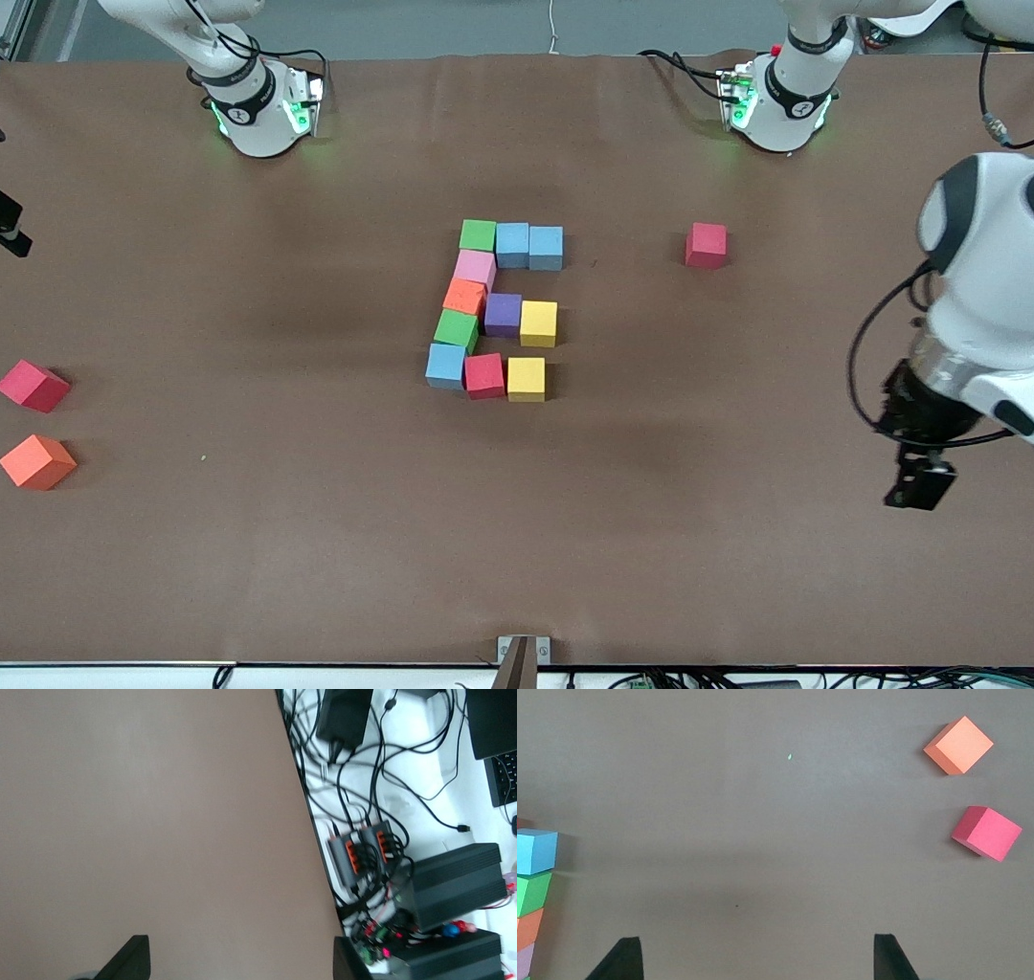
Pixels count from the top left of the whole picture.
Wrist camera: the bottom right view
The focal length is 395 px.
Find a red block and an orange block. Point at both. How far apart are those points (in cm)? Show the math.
Red block: at (985, 833), depth ≈ 58.1 cm
Orange block: at (957, 746), depth ≈ 57.7 cm
Offset in the image plane ≈ 13.7 cm
Depth offset = 58.1 − 57.7 = 0.4 cm
Straight-line distance = √(offset in the image plane² + depth offset²) = √(13.7² + 0.4²) = 13.7 cm
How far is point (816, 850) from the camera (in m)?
0.642
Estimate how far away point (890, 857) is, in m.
0.641
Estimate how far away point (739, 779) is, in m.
0.642
